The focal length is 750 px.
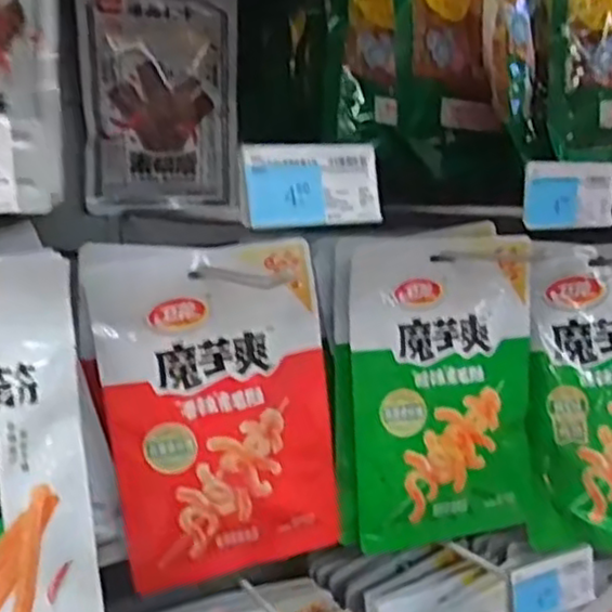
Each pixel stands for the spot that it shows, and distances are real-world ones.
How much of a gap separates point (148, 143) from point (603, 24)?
0.413 metres

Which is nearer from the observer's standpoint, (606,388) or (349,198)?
(349,198)

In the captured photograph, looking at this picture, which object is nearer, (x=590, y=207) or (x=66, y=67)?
(x=590, y=207)

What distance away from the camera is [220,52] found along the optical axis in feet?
2.401

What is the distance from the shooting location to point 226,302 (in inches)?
22.10

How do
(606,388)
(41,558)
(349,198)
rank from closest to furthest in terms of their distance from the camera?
(349,198)
(41,558)
(606,388)

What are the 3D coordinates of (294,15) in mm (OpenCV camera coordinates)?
(-10, -255, 664)

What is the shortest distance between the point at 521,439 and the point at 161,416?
0.336m

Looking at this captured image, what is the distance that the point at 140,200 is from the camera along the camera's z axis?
733 millimetres

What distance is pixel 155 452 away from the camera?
558 millimetres

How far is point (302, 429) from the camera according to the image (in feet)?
1.961

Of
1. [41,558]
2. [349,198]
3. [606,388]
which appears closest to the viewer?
[349,198]

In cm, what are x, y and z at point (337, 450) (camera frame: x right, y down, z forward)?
(2.6, 12.0, 61.9)

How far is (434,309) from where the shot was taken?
622mm

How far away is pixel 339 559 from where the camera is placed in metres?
0.693

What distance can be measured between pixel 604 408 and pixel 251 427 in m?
0.318

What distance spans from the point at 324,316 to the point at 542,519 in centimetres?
28.1

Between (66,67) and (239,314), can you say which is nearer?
(239,314)

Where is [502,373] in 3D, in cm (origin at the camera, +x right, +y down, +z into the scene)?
(17.1, 5.9, 64.5)

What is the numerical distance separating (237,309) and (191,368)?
0.056 m

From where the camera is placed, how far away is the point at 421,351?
0.616 meters

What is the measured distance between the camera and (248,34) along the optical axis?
719 millimetres

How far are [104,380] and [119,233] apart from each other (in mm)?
226
